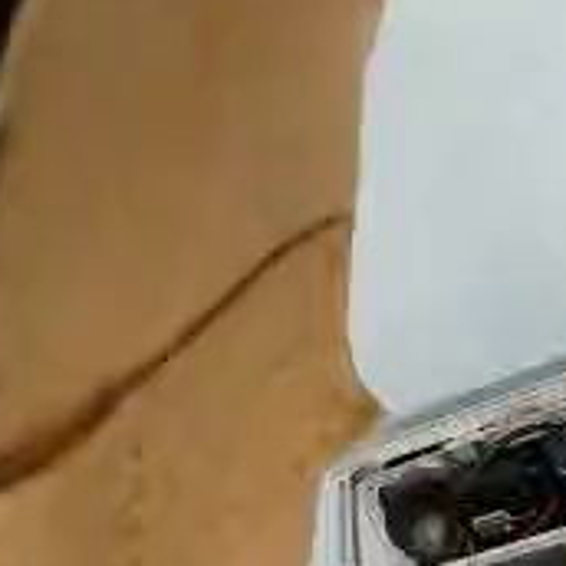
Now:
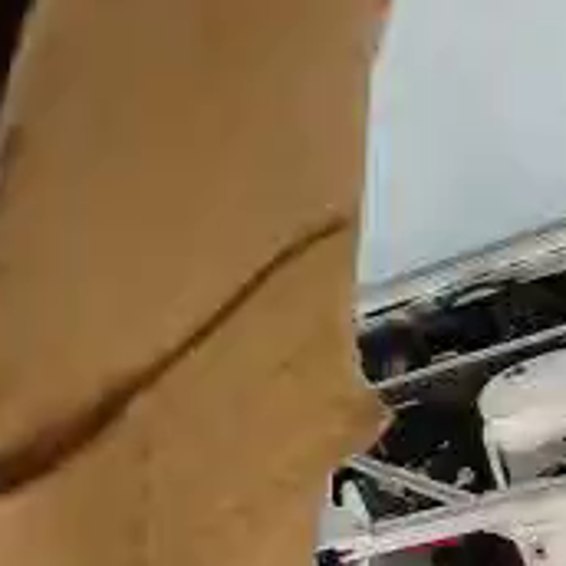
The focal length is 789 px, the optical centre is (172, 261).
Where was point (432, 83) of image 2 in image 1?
[452, 183]
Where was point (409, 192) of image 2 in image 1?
[432, 311]
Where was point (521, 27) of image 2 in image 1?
[556, 113]
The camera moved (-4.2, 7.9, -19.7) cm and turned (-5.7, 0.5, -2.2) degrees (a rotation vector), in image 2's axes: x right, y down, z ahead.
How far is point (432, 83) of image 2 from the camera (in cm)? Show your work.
Match in image 1: (452, 183)
Lens distortion: small
With the camera's turn undone = (452, 183) rotated by (5.7, -0.5, 2.2) degrees = (453, 114)
Shift in y = 114 - 83 = 31 px
Pixels from centre = 114 - 261 = -147 px
Depth = (focal length * move down - pixels from centre * move ahead) / shift = (789 * 7.9 - (-147) * (-19.7)) / 31 = (6233.1 - 2895.9) / 31 = 3337.2 / 31 = 107.7 cm
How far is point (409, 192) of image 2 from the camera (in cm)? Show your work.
Match in image 1: (432, 311)
Lens distortion: small
With the camera's turn undone = (432, 311) rotated by (5.7, -0.5, 2.2) degrees = (423, 242)
Shift in y = 242 - 192 = 50 px
Pixels from centre = 242 - 261 = -19 px
Depth = (focal length * move down - pixels from centre * move ahead) / shift = (789 * 7.9 - (-19) * (-19.7)) / 50 = (6233.1 - 374.3) / 50 = 5858.8 / 50 = 117.2 cm
